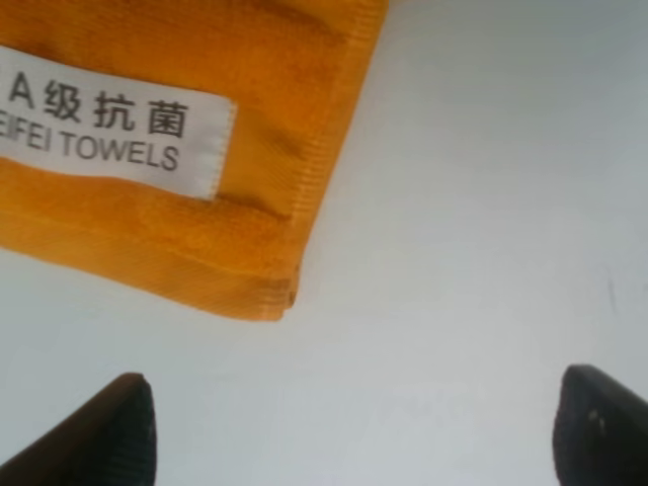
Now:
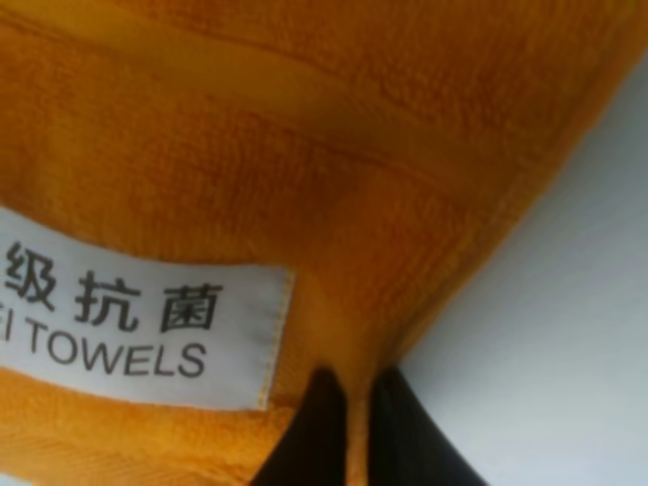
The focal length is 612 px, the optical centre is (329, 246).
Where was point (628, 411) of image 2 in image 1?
[453, 184]
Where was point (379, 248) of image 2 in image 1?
[281, 68]
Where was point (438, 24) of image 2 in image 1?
out of view
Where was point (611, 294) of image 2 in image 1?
[437, 103]
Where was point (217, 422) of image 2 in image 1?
[187, 196]
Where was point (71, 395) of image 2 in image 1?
[89, 181]
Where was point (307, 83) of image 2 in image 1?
out of view
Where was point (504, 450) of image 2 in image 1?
[378, 217]
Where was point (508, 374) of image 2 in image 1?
[377, 163]
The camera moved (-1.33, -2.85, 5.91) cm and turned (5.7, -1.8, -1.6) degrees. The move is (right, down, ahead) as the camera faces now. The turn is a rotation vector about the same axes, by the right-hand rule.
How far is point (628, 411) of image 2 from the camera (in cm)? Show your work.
In image 1: (453, 184)
Lens distortion: small
Corrected for the turn = (453, 184) rotated by (-5.7, 1.8, 1.6) degrees = (473, 249)
Shift in y = 249 − 411 = -162 px
Pixels from centre = 249 − 246 = 3 px
Depth = (focal length × move down − pixels from centre × move ahead) / shift = (612 × (-2.85) − 3 × 5.91) / (-162) = (-1744.2 − 17.73) / (-162) = -1761.93 / (-162) = 10.9 cm
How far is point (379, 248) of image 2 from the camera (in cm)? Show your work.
In image 1: (281, 68)
Lens distortion: small
Corrected for the turn = (281, 68) rotated by (-5.7, 1.8, 1.6) degrees = (305, 132)
Shift in y = 132 − 248 = -116 px
Pixels from centre = 132 − 246 = -114 px
Depth = (focal length × move down − pixels from centre × move ahead) / shift = (612 × (-2.85) − (-114) × 5.91) / (-116) = (-1744.2 − (-673.74)) / (-116) = -1070.46 / (-116) = 9.2 cm
